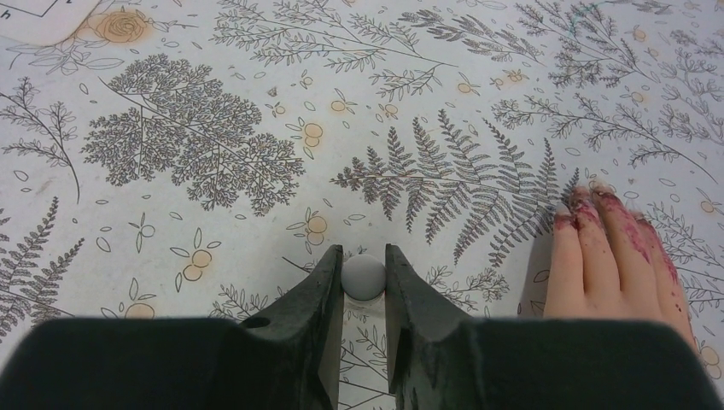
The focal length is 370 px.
How far back is pixel (115, 131) relative to pixel (258, 319), as seen by the camera? Give it in cm.
=> Approximately 12.8 cm
Let me know the depth of pixel (511, 229). Give it in cm.
=> Approximately 21.4 cm
depth of pixel (284, 122)
Give it in cm.
=> Approximately 22.1 cm
